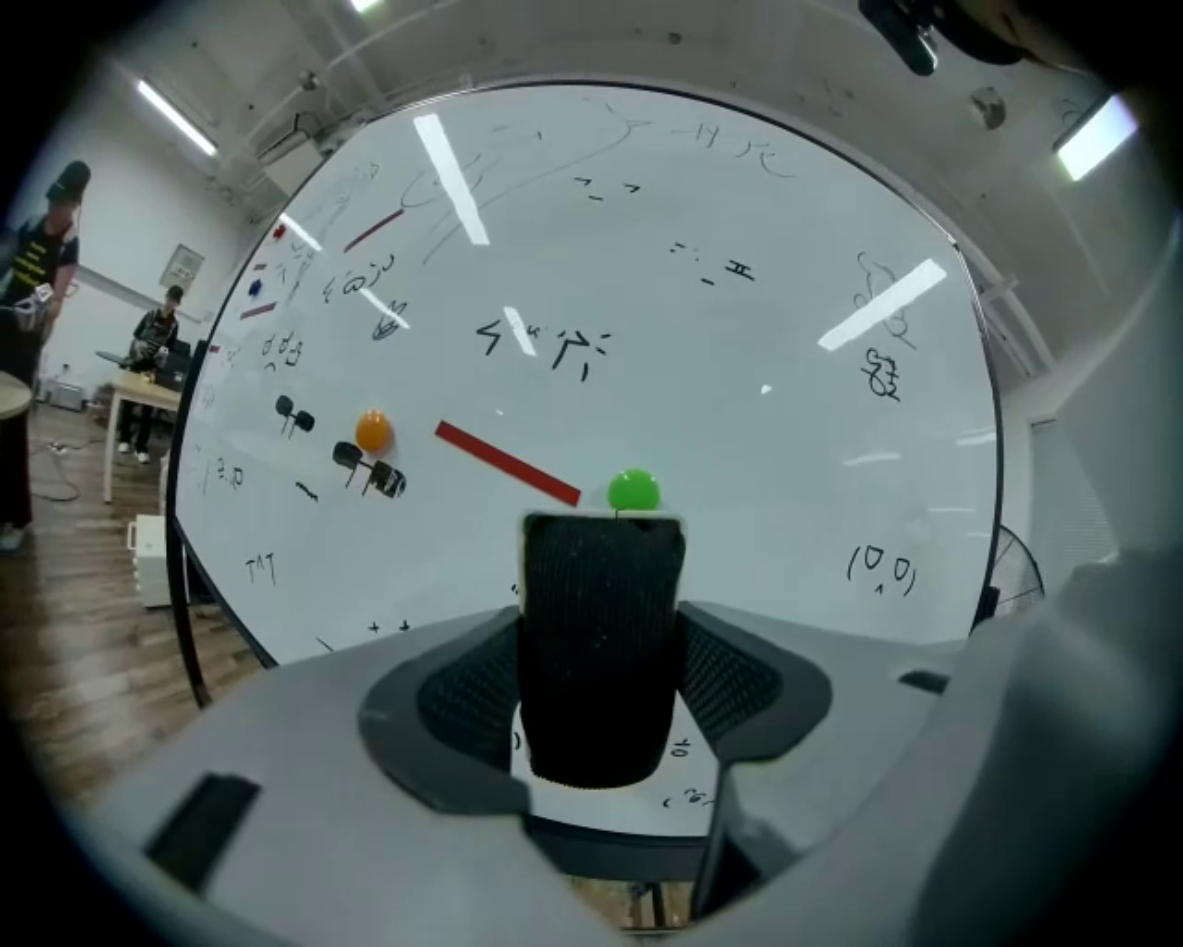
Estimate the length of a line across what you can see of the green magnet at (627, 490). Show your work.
Real size ≈ 2.9 cm
Opposite edges: (606, 491), (658, 489)
Size in pixels = sqrt((658 - 606)^2 + (491 - 489)^2) = 52 px
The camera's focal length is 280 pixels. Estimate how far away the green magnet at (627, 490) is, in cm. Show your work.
Distance = focal length * real size / size in pixels = 280 * 2.9 / 52 = 15.6 cm
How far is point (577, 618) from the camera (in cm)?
7.7
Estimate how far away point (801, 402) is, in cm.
16.6
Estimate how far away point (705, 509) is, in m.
0.16
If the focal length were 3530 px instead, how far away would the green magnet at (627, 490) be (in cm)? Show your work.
Distance = focal length * real size / size in pixels = 3530 * 2.9 / 52 = 196.9 cm
